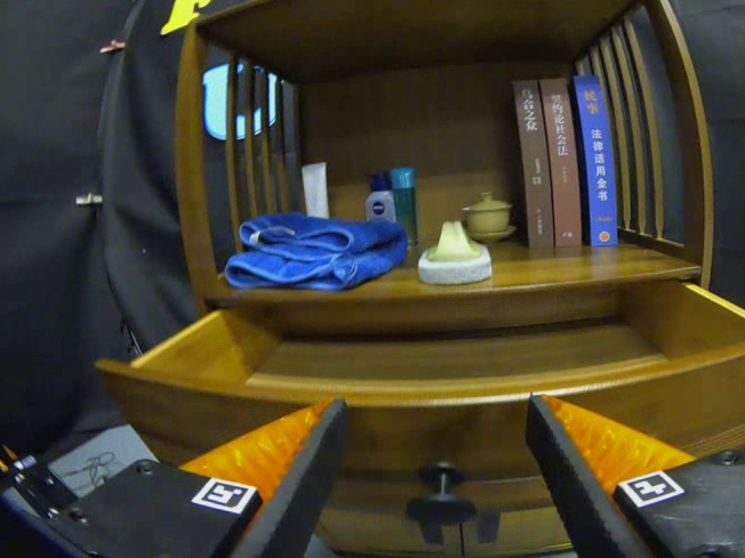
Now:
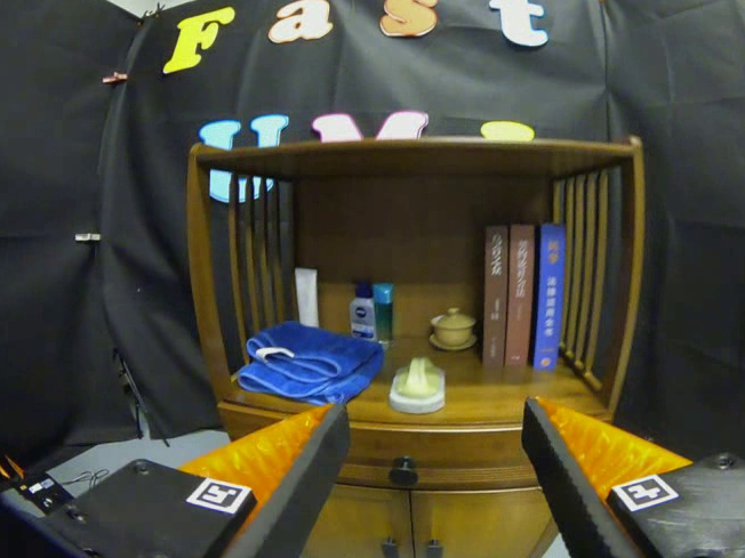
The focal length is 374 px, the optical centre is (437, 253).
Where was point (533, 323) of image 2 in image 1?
[582, 188]
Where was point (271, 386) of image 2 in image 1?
[266, 273]
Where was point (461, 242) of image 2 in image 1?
[485, 127]
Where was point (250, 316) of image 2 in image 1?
[247, 206]
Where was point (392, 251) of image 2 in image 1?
[410, 143]
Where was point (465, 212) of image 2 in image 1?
[487, 95]
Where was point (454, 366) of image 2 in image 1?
[495, 250]
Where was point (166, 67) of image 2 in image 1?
[163, 29]
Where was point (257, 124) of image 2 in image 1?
hidden
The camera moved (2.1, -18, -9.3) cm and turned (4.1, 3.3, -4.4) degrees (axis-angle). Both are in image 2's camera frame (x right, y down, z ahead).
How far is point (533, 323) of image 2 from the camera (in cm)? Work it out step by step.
In image 1: (582, 188)
Lens distortion: too large to triangulate
Estimated depth ≈ 59.3 cm
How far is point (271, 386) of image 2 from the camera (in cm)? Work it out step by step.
In image 1: (266, 273)
Lens distortion: too large to triangulate
Estimated depth ≈ 45.4 cm
